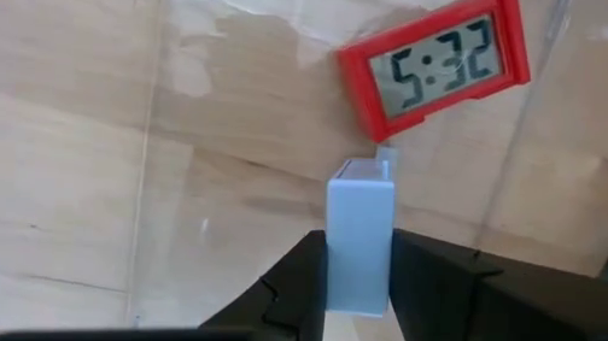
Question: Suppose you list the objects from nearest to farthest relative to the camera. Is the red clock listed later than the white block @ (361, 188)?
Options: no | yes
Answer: yes

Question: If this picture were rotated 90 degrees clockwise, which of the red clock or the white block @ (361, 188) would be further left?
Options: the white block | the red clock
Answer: the white block

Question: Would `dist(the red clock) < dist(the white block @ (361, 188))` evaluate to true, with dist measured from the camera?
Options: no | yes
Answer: no

